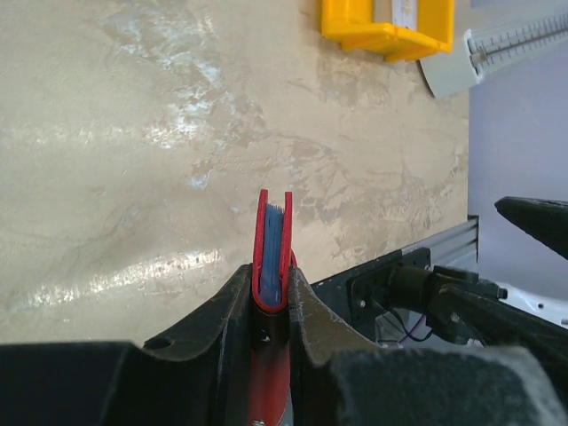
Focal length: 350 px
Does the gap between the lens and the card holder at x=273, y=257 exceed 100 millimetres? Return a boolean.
True

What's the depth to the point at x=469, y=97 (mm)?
648 millimetres

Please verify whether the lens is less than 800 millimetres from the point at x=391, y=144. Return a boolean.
True

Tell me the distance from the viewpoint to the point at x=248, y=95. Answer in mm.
345 millimetres

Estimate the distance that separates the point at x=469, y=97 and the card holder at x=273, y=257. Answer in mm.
666 millimetres

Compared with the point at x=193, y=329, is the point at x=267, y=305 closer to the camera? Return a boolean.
False

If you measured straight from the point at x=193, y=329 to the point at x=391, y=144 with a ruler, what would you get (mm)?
475 millimetres

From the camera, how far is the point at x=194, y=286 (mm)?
328 millimetres

